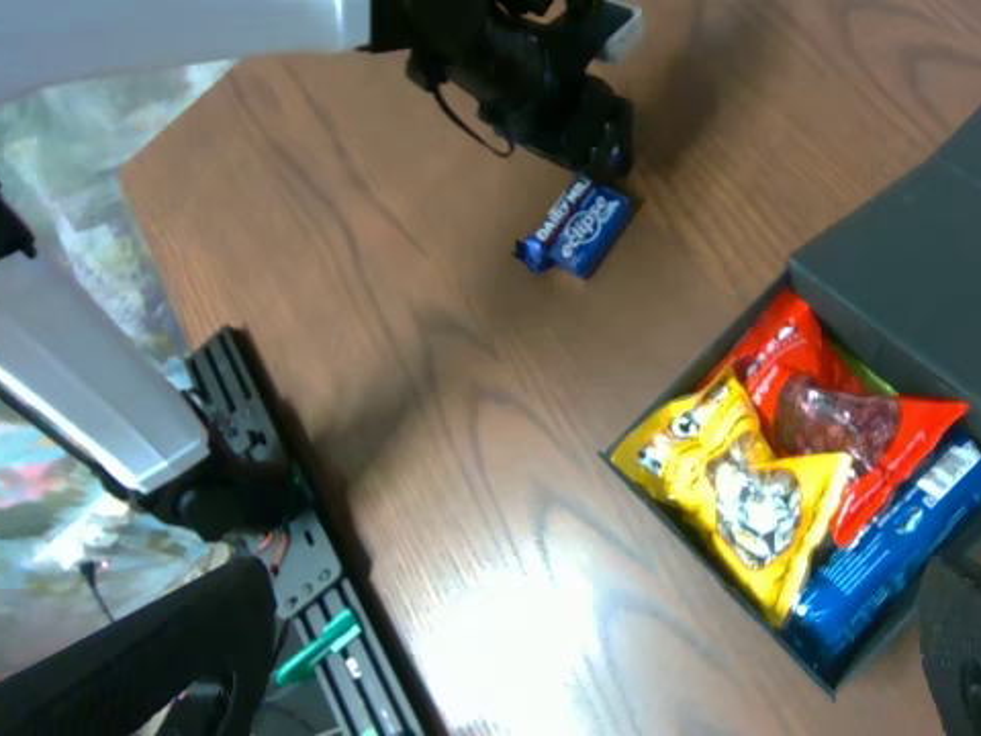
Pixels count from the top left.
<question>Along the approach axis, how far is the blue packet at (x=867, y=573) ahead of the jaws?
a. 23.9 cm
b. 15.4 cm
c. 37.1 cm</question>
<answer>a</answer>
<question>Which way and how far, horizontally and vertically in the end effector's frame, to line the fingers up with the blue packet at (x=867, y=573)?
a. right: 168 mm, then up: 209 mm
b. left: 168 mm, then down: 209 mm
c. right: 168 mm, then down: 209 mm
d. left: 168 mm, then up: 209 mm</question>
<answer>c</answer>
